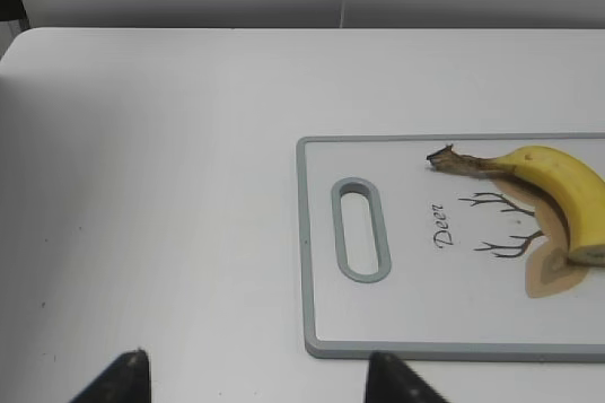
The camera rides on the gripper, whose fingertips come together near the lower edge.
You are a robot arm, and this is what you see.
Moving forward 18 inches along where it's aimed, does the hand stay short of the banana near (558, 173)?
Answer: Nope.
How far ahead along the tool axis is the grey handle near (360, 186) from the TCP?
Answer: Approximately 14.2 inches.
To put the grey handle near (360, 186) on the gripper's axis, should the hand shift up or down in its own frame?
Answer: Shift down.
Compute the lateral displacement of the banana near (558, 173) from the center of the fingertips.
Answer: Approximately 9.4 inches right.
